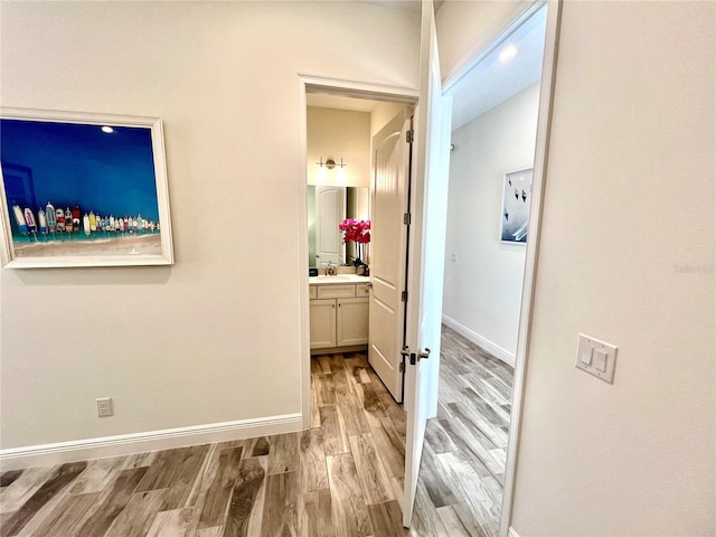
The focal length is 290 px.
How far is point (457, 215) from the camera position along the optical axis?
404cm

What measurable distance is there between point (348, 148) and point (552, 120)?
2.56 meters

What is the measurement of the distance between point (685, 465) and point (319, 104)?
11.5ft

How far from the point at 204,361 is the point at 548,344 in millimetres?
1918

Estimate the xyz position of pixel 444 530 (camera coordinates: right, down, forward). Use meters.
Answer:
(0.41, 1.25, 1.37)

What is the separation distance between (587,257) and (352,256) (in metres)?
2.71

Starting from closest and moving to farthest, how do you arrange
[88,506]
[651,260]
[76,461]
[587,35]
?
[651,260]
[587,35]
[88,506]
[76,461]

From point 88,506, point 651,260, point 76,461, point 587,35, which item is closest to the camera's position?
point 651,260

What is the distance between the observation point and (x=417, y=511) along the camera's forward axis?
1.47 meters

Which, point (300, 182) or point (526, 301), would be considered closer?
point (526, 301)

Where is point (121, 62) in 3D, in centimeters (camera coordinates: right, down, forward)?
(-127, -111, 154)

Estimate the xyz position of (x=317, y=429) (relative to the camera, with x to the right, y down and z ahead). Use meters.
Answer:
(-0.30, 1.16, 2.08)

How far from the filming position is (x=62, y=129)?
1.51 metres

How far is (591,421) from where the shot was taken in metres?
0.93

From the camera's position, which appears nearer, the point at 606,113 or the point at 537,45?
the point at 606,113

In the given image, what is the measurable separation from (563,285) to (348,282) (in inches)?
86.4

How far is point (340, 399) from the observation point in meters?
2.42

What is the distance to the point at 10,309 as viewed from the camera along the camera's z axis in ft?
5.17

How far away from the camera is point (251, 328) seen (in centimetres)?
191

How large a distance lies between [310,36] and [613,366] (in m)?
2.20

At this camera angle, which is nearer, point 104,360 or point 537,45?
point 104,360

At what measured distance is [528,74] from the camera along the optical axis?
2.48 m

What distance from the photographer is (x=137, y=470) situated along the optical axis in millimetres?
1707
